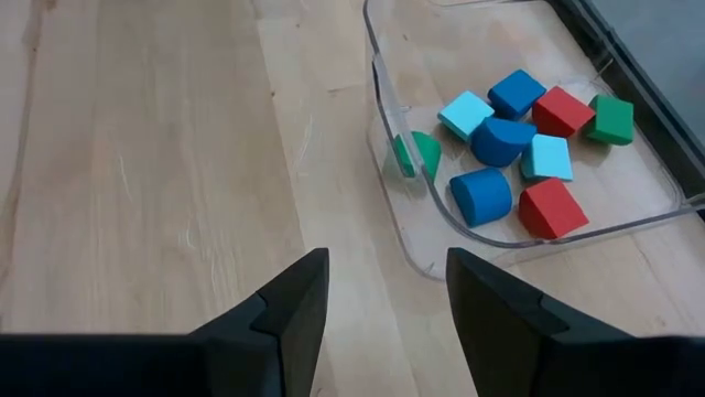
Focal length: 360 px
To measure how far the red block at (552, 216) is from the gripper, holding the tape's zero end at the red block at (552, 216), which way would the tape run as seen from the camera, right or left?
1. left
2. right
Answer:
1. left
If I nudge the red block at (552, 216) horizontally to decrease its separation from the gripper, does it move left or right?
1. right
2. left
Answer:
2. left
